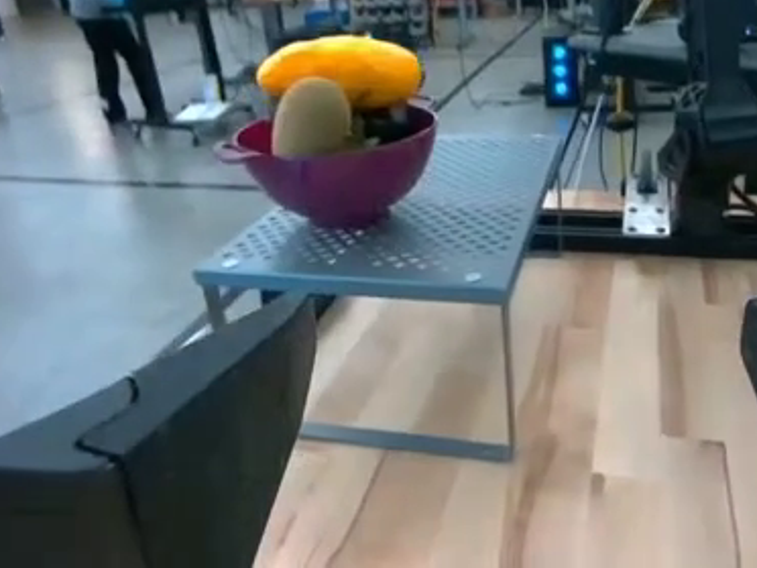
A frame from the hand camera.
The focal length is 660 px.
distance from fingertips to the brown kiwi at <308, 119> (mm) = 374
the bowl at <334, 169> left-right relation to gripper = left
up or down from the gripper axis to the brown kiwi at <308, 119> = down
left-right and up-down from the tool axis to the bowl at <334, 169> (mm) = left by 99 / down by 66
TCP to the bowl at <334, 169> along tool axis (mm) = 307
